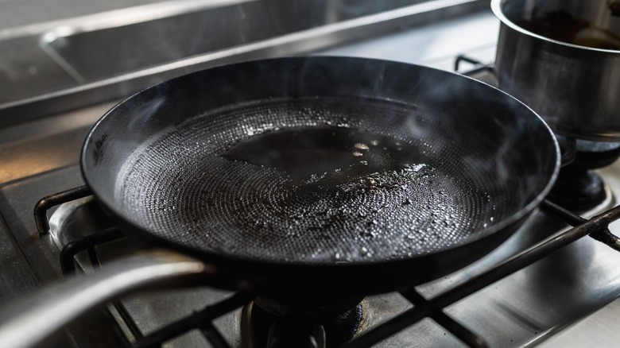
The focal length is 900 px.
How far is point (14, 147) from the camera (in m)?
0.71
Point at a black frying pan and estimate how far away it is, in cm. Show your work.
Position in the image: (323, 172)
Edges: (85, 168), (554, 175)
Apparent span = sqrt((554 - 85)^2 + (175 - 168)^2) = 469 px
Actual span ≈ 30.8 cm
Depth = focal length * actual span / apparent span = 900 * 30.8 / 469 = 59.1 cm
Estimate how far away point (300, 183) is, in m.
0.60
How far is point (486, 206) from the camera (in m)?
0.56
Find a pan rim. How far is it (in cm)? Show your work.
Position in the image: (315, 266)
Edges: (96, 199), (553, 183)
Apparent span = sqrt((553 - 96)^2 + (199 - 183)^2) = 457 px
Actual span ≈ 23.7 cm
Depth = focal length * actual span / apparent span = 900 * 23.7 / 457 = 46.7 cm
